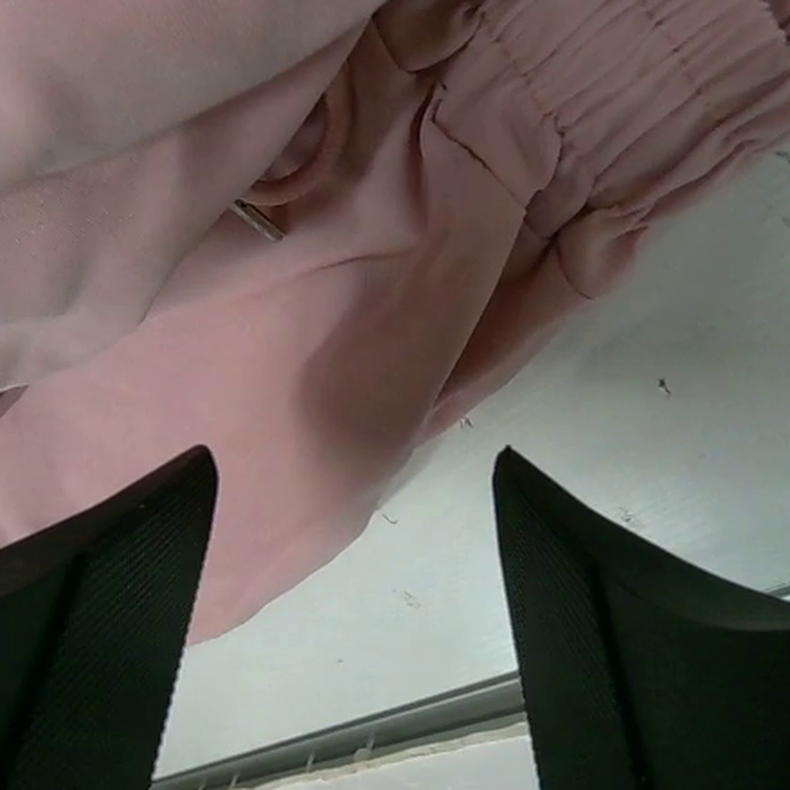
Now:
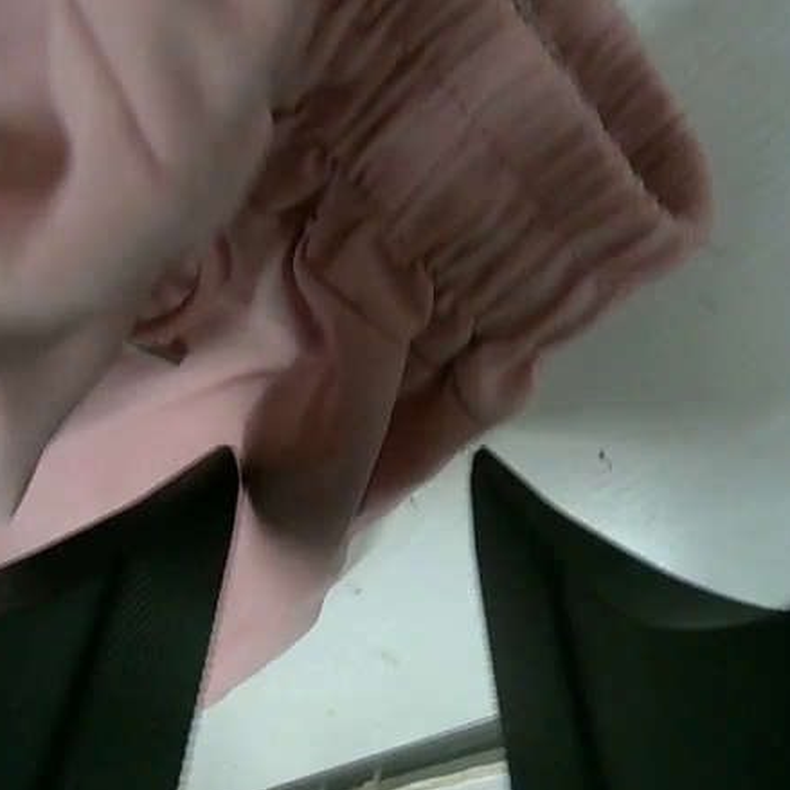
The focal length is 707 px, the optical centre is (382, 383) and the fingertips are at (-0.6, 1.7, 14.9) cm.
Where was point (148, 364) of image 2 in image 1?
[250, 235]
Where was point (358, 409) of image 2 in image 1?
[467, 267]
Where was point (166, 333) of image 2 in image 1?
[282, 195]
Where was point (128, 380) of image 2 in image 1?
[225, 255]
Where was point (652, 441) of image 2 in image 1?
[715, 371]
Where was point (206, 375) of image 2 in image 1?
[296, 261]
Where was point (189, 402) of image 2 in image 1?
[271, 292]
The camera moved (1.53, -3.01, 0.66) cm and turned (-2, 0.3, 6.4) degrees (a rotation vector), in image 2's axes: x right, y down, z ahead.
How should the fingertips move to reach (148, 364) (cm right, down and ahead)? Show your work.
In image 1: (250, 235)
Lens distortion: small
Corrected for the turn = (250, 235) rotated by (2, -0.3, -6.4) degrees = (228, 225)
Parallax in y = 225 − 364 = -139 px
Pixels from centre = 225 − 383 = -158 px
Depth = (focal length × move down − pixels from centre × move ahead) ÷ parallax = (707 × (-3.01) − (-158) × 0.66) ÷ (-139) = (-2128.07 − (-104.28)) ÷ (-139) = -2023.79 ÷ (-139) = 14.6 cm
Right of the camera = (x − centre x) × depth ÷ focal length = (148 − 382) × 14.6 ÷ 707 = -4.8 cm
Down from the camera = (y − centre y) × depth ÷ focal length = (364 − 383) × 14.6 ÷ 707 = -0.4 cm
Offset = (right, down, depth) − fingertips = (-4.8, -0.4, 14.6) − (-0.6, 1.7, 14.9) = (-4.2, -2.1, -0.3) cm
Between the fingers? maybe
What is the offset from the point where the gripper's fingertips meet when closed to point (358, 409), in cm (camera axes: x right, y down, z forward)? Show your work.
In image 1: (467, 267)
Lens distortion: small
Corrected for the turn = (467, 267) rotated by (2, -0.3, -6.4) degrees = (449, 233)
Parallax in y = 233 − 409 = -176 px
Pixels from centre = 233 − 383 = -150 px
Depth = (focal length × move down − pixels from centre × move ahead) ÷ parallax = (707 × (-3.01) − (-150) × 0.66) ÷ (-176) = (-2128.07 − (-99)) ÷ (-176) = -2029.07 ÷ (-176) = 11.5 cm
Right of the camera = (x − centre x) × depth ÷ focal length = (358 − 382) × 11.5 ÷ 707 = -0.4 cm
Down from the camera = (y − centre y) × depth ÷ focal length = (409 − 383) × 11.5 ÷ 707 = 0.4 cm
Offset = (right, down, depth) − fingertips = (-0.4, 0.4, 11.5) − (-0.6, 1.7, 14.9) = (0.2, -1.3, -3.4) cm
Between the fingers? no
